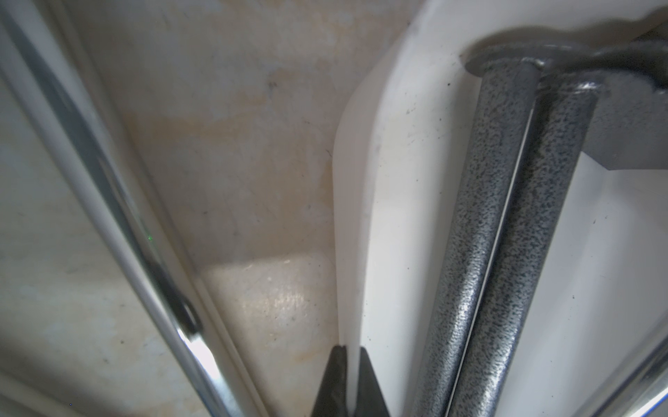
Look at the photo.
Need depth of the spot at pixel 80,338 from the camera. about 4.2 inches
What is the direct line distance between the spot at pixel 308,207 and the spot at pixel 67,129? about 3.4 inches
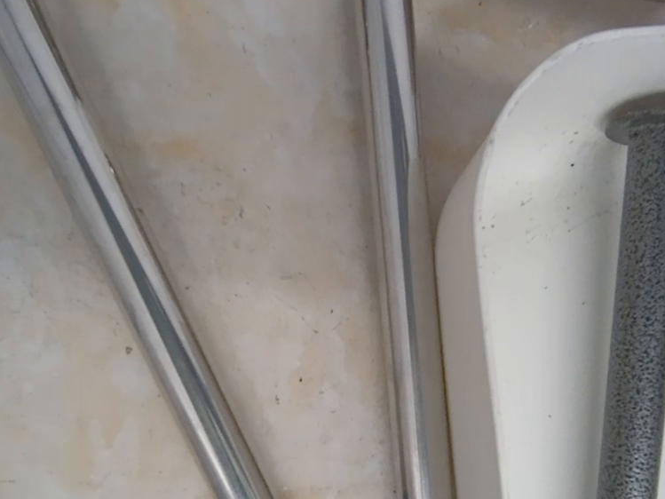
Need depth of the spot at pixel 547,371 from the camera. about 9.7 inches
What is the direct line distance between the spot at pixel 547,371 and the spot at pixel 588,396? about 0.8 inches
